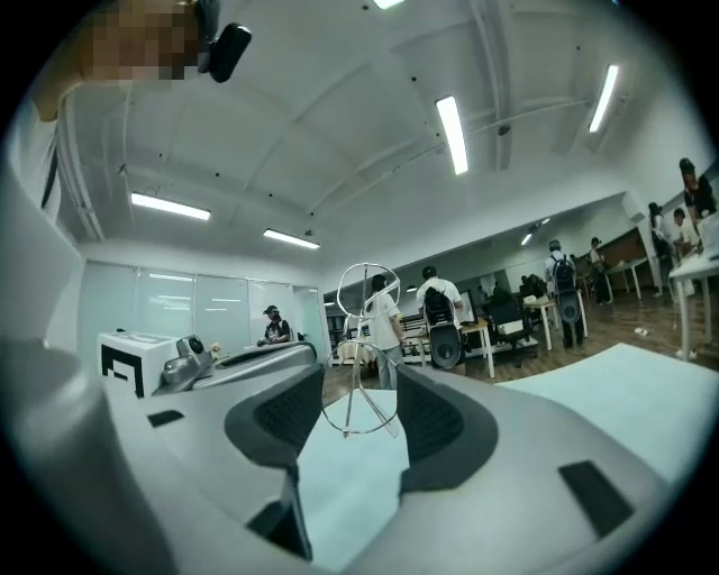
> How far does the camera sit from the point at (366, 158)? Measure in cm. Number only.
250.4
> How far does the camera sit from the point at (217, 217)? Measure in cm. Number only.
264.0
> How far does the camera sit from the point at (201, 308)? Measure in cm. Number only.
239.3
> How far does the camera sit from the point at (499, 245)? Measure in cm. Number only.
474.7
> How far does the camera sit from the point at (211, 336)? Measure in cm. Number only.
237.1
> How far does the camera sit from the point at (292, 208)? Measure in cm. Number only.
332.0
